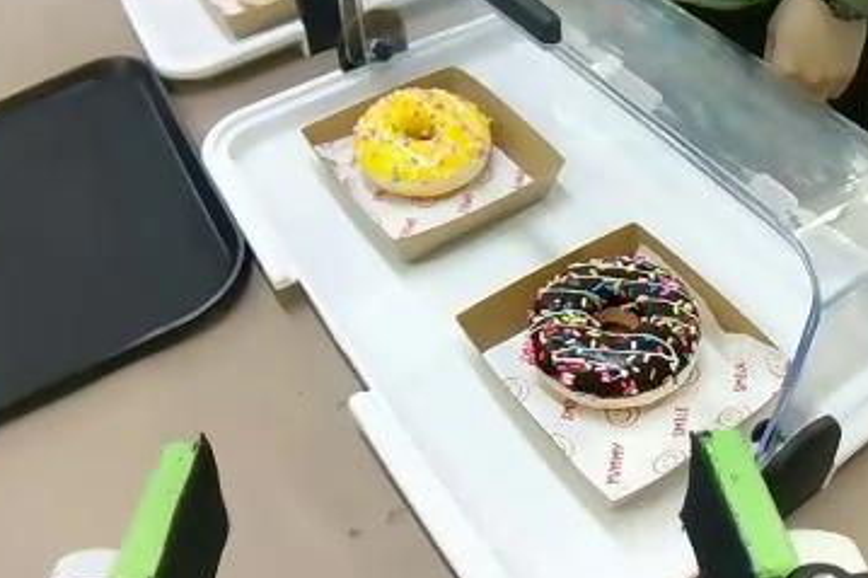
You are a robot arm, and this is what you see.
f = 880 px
To look directly at the donut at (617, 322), should a person sharing the camera's viewpoint turn left or right?
Answer: right
Where would you grab the donut, its right or left side, to pull it out toward the nearest side edge of the image?
Answer: right
